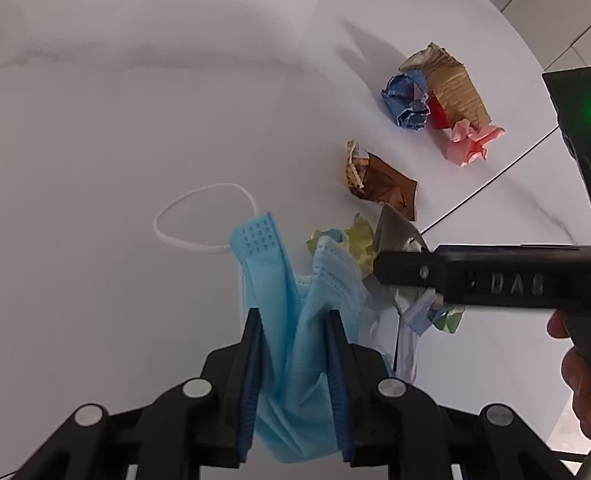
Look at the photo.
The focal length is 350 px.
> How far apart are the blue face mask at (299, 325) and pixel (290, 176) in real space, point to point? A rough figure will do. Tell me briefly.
Roughly 6in.
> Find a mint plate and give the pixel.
No mint plate in view, so I can't say.
